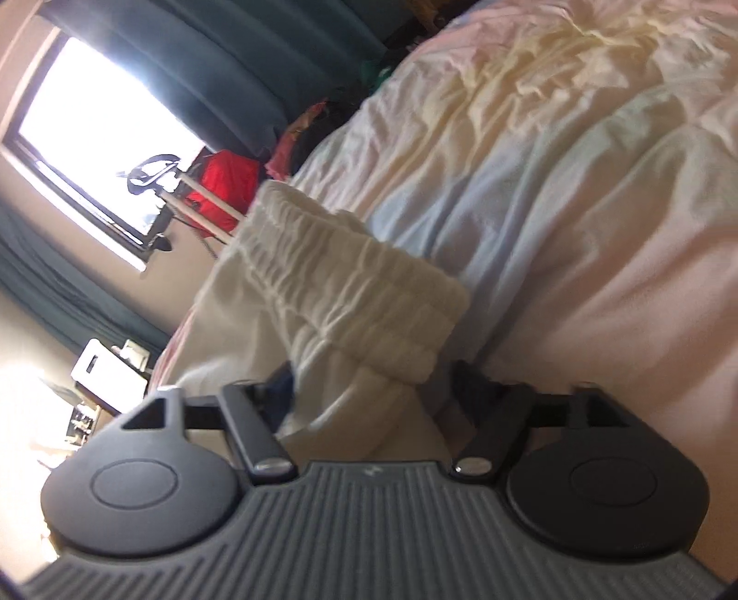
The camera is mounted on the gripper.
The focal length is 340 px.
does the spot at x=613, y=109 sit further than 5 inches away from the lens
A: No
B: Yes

B: Yes

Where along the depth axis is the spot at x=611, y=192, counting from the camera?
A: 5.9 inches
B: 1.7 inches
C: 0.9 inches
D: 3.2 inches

A: 5.9 inches

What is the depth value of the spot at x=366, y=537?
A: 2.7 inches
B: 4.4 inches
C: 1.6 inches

C: 1.6 inches

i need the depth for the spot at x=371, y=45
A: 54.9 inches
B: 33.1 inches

A: 54.9 inches

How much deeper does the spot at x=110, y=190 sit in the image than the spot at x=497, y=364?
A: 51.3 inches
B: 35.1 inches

A: 51.3 inches

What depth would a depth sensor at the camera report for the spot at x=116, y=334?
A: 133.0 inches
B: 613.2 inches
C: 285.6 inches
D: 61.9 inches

D: 61.9 inches

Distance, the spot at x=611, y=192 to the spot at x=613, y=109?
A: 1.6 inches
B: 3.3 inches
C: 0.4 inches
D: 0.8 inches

B: 3.3 inches

